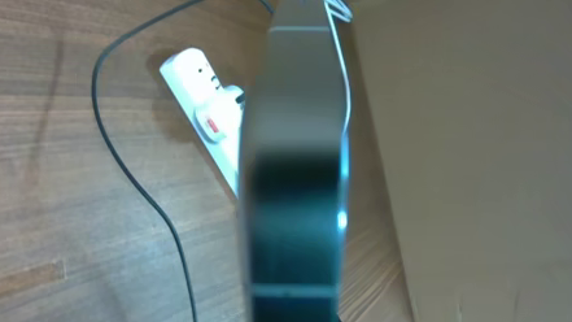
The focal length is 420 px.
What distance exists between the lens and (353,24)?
0.96m

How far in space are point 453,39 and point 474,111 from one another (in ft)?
0.49

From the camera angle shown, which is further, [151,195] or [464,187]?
[464,187]

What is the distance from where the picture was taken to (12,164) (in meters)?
0.35

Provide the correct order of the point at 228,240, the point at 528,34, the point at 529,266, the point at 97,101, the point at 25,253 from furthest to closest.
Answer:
the point at 529,266
the point at 528,34
the point at 228,240
the point at 97,101
the point at 25,253

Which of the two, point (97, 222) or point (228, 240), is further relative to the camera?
point (228, 240)

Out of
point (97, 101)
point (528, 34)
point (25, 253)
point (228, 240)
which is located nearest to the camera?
point (25, 253)

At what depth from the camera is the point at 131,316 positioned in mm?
401

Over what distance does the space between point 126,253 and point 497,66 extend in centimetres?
74.6

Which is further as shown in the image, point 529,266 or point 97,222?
point 529,266

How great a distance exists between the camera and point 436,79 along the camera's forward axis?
878 millimetres

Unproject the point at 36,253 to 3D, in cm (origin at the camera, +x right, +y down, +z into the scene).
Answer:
(-20.5, 7.7, 34.6)

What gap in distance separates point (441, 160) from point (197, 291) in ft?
2.04

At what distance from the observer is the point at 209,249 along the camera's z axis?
501 millimetres

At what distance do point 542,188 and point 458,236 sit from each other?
193 mm

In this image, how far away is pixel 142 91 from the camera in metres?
0.47

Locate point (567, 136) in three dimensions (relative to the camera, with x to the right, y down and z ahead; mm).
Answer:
(522, -45, 763)

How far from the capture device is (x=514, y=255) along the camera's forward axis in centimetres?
84.0

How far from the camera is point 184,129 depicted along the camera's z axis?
1.669ft

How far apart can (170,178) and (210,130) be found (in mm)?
71

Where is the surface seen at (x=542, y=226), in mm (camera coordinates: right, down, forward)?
(507, 129, 805)

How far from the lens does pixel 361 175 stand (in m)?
0.88

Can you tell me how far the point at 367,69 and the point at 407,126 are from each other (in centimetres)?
15.9
